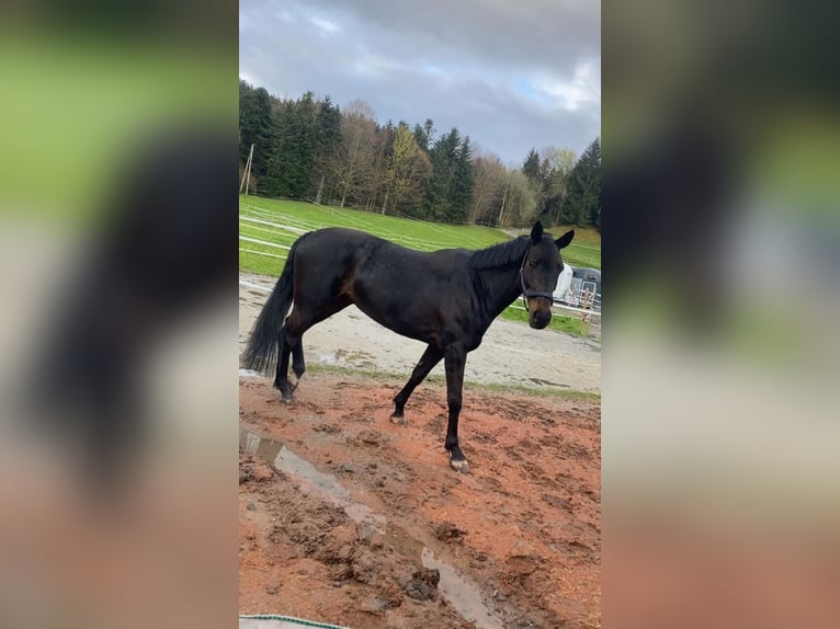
depth to the dark bay horse: 4.30 metres.
